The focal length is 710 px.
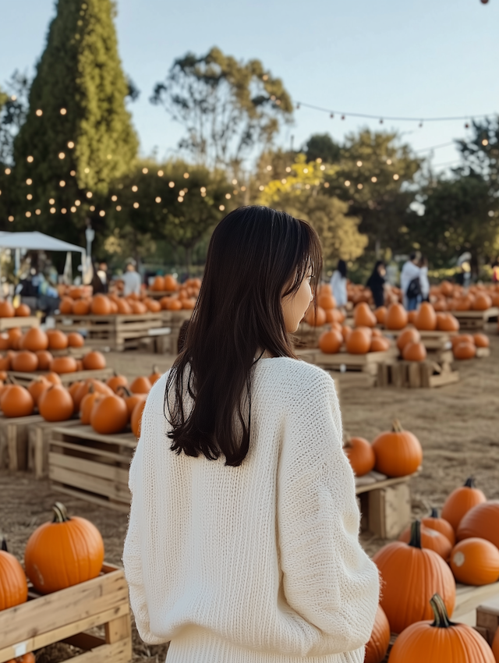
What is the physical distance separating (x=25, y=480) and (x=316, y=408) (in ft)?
14.8

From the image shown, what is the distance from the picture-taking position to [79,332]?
41.6 ft

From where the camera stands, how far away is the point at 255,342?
4.62 feet

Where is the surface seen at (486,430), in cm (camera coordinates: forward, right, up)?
(677, 227, -95)

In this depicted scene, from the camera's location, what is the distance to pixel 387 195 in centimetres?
3544

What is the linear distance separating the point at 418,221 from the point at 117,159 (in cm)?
1481

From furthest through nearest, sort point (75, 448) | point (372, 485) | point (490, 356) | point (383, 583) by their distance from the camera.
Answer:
1. point (490, 356)
2. point (75, 448)
3. point (372, 485)
4. point (383, 583)

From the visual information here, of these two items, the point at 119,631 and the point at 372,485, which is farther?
the point at 372,485

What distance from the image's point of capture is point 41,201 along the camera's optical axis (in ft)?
102

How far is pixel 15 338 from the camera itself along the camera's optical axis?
28.3 ft

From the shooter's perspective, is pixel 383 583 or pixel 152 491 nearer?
pixel 152 491

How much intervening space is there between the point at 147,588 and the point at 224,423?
503 mm

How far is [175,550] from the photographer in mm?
1529

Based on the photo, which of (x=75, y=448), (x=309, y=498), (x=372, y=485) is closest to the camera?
(x=309, y=498)

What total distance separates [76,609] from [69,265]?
88.1 ft

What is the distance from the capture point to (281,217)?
4.75 feet

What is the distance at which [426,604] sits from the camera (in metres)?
2.46

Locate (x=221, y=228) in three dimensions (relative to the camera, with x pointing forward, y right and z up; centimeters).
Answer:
(144, -6, 21)

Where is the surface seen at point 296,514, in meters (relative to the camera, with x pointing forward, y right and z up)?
(1.34, 0.09, -0.35)

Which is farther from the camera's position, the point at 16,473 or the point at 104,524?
the point at 16,473

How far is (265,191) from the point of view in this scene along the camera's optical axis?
118ft

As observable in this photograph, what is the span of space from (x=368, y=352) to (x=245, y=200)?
22.7 meters

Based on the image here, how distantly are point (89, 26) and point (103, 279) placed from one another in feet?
55.9
